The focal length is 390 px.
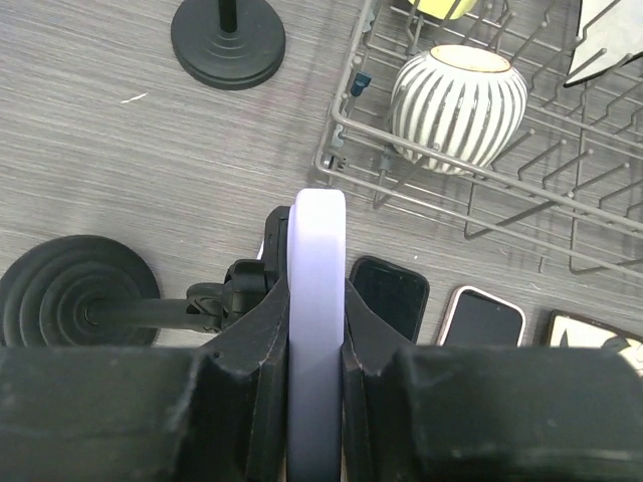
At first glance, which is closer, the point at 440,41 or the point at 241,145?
the point at 241,145

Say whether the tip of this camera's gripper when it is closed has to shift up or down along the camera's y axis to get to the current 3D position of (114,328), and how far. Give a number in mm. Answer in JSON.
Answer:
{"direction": "down", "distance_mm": 50}

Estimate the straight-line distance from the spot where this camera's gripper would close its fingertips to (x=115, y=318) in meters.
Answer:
0.191

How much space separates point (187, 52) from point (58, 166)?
6.13 inches

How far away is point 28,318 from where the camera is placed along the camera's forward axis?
26.3cm

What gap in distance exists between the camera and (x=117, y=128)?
0.359 meters

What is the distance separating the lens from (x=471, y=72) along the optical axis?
0.268m

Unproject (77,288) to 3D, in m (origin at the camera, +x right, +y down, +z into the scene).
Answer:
(-0.178, 0.035, 0.283)

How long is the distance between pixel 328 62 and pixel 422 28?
0.104 meters

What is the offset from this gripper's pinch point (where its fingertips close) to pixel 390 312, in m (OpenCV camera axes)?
(0.063, 0.047, 0.205)

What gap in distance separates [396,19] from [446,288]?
11.85 inches

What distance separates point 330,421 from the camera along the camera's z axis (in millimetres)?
87

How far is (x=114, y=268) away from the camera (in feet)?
0.991

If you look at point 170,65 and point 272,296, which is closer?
point 272,296

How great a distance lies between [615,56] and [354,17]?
0.256 metres

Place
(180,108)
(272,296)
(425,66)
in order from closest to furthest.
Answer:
1. (272,296)
2. (425,66)
3. (180,108)

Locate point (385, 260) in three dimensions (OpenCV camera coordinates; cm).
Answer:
(5.8, 1.9, 36.5)

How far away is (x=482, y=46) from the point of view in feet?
1.430

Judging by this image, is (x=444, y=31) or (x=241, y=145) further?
(x=444, y=31)

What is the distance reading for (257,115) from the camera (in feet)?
1.262

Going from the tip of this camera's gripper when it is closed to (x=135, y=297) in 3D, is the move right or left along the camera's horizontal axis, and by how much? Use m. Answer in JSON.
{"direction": "left", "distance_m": 0.146}

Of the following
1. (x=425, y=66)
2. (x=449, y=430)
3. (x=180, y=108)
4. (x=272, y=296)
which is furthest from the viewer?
(x=180, y=108)

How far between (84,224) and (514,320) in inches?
15.77

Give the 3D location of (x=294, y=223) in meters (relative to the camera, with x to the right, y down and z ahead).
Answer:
(-0.007, -0.004, 0.094)

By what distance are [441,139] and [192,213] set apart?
0.221 m

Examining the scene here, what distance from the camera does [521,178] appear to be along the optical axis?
41.8 cm

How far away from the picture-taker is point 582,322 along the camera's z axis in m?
0.380
